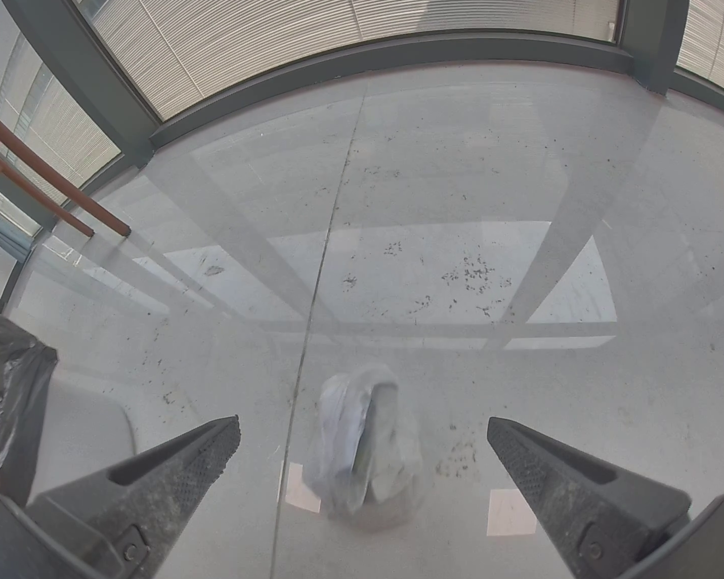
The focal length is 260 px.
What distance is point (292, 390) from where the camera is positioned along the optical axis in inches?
8.86

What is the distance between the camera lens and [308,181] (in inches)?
13.82

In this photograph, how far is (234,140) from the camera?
0.506 metres

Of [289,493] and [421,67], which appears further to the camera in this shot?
[421,67]

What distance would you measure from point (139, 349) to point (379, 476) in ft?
1.287

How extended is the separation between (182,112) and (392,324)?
0.966 m

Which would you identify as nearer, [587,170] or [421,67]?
[587,170]

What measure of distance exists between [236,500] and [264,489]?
0.037 meters

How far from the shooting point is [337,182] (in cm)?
33.2

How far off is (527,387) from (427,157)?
28.4 centimetres

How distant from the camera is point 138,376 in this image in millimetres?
289

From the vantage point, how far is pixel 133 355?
30.9 centimetres

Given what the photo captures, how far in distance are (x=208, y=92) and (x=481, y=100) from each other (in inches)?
30.59

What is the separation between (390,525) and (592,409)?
17.9cm

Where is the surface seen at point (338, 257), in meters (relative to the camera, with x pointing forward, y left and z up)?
(0.276, 0.025, 0.034)

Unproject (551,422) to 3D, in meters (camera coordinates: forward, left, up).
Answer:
(0.155, -0.142, -0.100)

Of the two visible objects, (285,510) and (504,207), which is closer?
(285,510)

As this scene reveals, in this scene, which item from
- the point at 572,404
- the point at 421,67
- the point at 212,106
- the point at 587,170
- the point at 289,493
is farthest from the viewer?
the point at 212,106

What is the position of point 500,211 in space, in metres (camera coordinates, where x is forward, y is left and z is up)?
(0.246, -0.143, 0.082)

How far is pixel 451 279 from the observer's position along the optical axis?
9.04 inches

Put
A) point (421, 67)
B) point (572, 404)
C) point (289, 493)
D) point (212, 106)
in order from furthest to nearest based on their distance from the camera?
point (212, 106), point (421, 67), point (289, 493), point (572, 404)

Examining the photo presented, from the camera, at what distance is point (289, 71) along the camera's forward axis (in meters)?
0.509

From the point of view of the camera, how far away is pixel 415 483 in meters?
0.165
